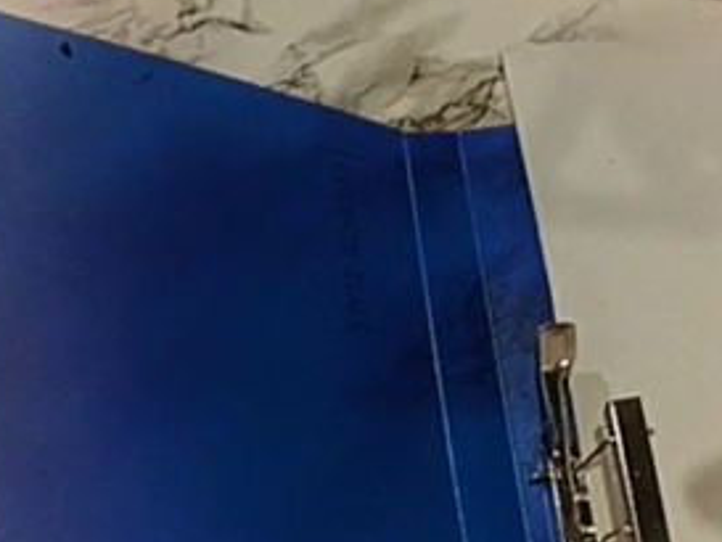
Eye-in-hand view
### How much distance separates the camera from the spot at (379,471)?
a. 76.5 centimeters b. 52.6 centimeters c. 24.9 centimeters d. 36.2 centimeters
c. 24.9 centimeters

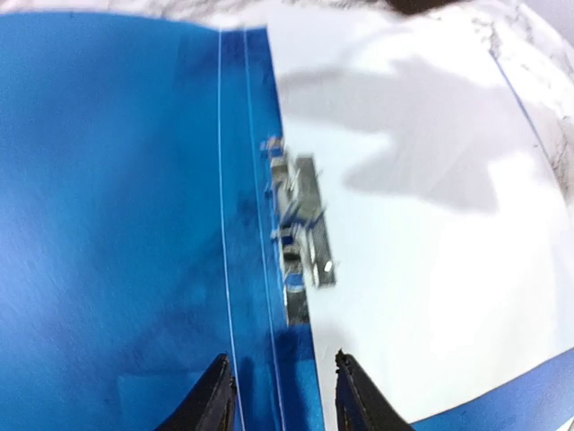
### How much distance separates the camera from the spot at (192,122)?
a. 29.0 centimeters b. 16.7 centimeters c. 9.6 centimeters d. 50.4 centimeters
b. 16.7 centimeters

